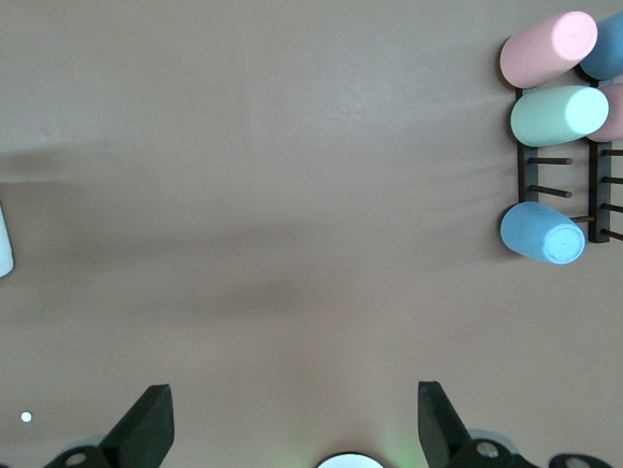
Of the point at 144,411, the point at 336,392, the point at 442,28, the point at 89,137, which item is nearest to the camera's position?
the point at 144,411

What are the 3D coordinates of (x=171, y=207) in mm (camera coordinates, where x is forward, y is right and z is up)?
(629, -210, 40)

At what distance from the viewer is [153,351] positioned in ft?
2.214

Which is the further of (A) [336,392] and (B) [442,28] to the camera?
(A) [336,392]

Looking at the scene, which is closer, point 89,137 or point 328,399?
point 89,137

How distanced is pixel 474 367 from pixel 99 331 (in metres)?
0.609

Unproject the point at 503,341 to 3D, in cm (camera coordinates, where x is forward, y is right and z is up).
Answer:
(65.7, 31.0, -17.4)

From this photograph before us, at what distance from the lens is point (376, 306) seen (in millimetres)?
651

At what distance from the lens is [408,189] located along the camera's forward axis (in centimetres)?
61.5

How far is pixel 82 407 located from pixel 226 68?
1.954 ft

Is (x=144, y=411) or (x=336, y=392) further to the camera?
(x=336, y=392)

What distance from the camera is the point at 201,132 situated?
1.995ft

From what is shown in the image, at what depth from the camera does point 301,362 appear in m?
0.672

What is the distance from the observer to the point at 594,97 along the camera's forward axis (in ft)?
1.527

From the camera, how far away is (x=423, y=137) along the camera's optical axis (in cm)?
60.0

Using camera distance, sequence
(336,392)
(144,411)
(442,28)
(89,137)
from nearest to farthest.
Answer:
(144,411) < (442,28) < (89,137) < (336,392)

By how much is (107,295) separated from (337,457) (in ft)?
1.523

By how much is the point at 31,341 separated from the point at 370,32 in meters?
0.707

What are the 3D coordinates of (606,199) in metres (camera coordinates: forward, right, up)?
(0.595, 0.435, 0.051)

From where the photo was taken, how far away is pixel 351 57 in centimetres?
58.2

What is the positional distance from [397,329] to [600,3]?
0.544m

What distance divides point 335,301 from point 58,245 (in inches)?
17.14

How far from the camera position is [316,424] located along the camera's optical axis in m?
0.693
